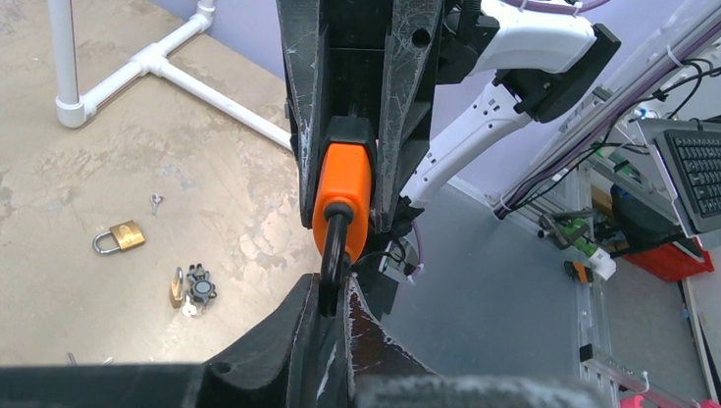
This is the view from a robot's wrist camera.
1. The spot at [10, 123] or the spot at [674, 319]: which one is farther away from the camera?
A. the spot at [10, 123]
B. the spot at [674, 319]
B.
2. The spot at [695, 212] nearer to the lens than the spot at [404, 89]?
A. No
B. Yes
A.
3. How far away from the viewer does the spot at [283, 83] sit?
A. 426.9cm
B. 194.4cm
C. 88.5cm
C.
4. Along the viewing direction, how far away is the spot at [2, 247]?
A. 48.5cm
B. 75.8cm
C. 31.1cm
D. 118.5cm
A.
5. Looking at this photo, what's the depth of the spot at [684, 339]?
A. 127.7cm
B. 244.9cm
B.
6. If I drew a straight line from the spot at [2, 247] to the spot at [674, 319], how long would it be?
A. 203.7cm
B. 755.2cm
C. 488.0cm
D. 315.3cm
D.
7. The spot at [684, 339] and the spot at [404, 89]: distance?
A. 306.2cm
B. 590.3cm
A.
